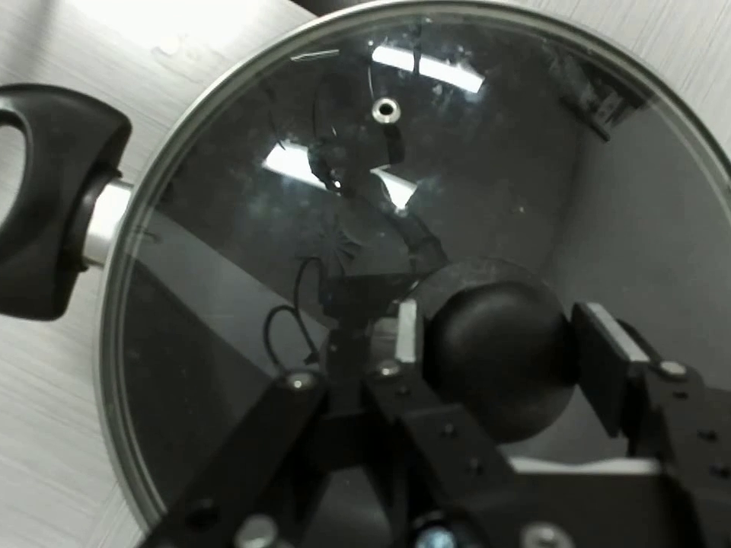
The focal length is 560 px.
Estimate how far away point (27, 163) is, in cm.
19.7
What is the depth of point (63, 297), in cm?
20.7
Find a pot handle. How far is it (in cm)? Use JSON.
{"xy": [68, 205], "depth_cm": 19.9}
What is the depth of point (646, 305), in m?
0.224
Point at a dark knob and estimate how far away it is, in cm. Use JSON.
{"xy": [502, 358], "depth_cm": 15.7}
